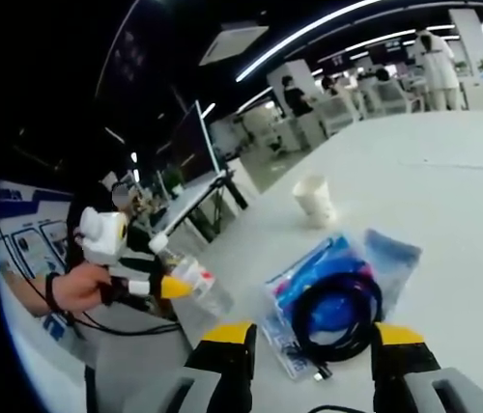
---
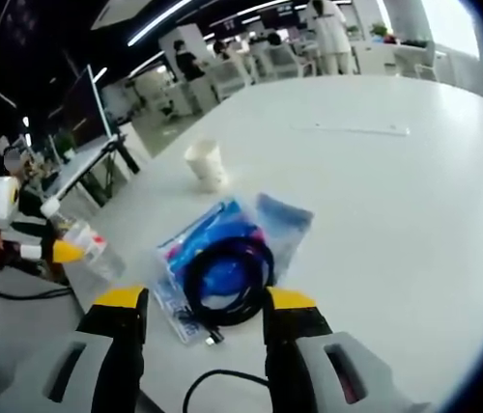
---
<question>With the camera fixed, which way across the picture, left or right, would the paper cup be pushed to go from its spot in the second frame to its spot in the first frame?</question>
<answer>Right.</answer>
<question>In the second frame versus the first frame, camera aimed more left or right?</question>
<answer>Right.</answer>
